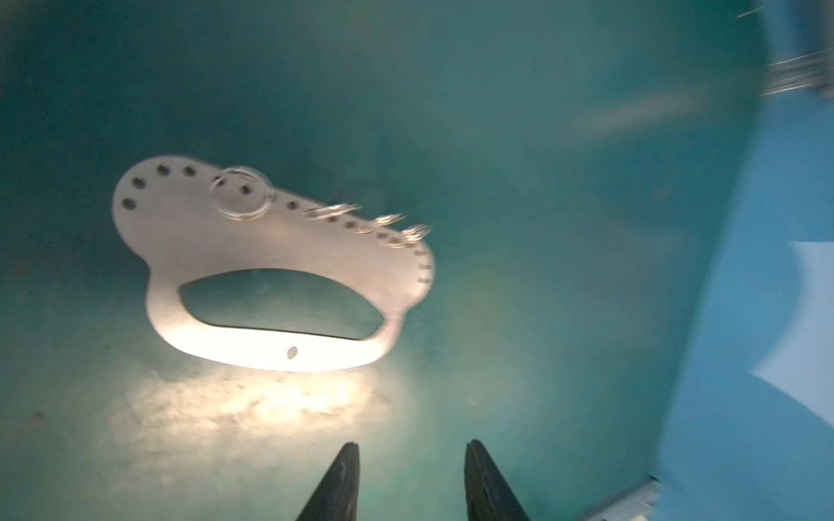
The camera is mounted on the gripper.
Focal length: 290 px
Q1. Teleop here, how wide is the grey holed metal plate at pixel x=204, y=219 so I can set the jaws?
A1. About 8.1 centimeters across.

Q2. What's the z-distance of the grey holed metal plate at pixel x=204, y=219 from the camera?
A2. Its depth is about 12.3 centimeters.

